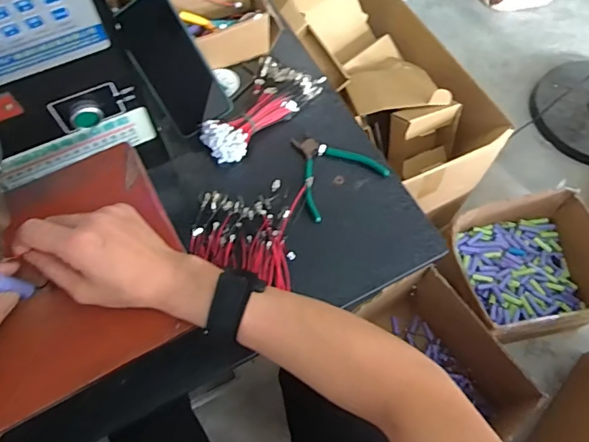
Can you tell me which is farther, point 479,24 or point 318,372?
point 479,24

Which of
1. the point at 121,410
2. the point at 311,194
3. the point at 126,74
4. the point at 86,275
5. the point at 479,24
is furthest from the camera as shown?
the point at 479,24

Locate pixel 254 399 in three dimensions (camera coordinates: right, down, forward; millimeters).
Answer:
(-107, 476, 1231)

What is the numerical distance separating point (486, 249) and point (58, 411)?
1.099 meters

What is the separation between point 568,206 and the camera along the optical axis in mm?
1218

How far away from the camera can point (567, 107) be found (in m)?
1.591

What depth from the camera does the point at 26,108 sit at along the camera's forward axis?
0.412 meters

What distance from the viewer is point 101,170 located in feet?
1.445

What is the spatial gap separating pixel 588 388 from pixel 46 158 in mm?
1238

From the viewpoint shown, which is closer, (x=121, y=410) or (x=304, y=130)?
(x=121, y=410)

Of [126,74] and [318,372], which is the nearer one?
[318,372]

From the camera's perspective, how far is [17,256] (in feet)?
1.170

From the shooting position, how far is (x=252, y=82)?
639 millimetres

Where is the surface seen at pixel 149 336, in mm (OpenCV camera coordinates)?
(-119, 94, 373)

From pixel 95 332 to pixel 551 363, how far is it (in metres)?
1.269

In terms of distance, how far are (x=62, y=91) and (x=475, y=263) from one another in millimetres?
1102

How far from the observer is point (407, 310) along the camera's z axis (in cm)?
123.4

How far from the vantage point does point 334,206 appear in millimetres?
560

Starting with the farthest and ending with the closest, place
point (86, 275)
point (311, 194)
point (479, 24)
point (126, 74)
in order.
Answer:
point (479, 24)
point (311, 194)
point (126, 74)
point (86, 275)

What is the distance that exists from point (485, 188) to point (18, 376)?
1270 mm

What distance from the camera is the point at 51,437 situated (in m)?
0.461

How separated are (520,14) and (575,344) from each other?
4.529 ft

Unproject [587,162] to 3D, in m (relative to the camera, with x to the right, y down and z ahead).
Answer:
(0.993, -0.198, 1.554)
